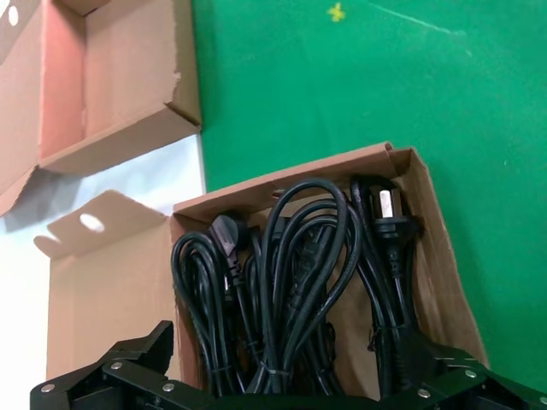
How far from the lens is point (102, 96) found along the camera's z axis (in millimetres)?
386

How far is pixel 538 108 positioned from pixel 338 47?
6.12 inches

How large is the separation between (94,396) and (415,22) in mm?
311

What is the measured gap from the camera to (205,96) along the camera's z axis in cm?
33.9

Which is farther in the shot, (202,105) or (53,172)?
(53,172)

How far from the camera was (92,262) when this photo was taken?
331 mm

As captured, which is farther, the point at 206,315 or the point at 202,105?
the point at 202,105

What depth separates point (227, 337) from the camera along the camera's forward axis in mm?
251

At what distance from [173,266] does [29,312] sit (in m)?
0.24

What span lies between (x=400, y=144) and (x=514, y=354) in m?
0.15

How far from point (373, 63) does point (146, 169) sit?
0.785ft

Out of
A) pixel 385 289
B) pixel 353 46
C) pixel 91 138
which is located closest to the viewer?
pixel 385 289

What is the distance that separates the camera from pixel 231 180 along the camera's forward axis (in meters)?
0.31

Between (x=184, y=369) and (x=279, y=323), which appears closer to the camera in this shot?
(x=279, y=323)

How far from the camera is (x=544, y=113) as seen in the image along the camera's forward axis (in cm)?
21.6

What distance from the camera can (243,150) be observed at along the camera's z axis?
310 millimetres

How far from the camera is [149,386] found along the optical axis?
3.73 inches

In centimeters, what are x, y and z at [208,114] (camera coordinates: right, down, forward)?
(-6.3, -8.8, 33.3)

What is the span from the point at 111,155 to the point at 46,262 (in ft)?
0.49

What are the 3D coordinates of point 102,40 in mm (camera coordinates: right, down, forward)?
(-205, -198, 405)

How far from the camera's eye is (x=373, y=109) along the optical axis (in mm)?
266

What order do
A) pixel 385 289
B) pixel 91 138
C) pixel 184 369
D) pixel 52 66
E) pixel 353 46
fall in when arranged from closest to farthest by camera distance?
pixel 385 289, pixel 184 369, pixel 353 46, pixel 91 138, pixel 52 66

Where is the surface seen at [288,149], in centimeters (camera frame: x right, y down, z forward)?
(1.5, -4.6, 29.1)
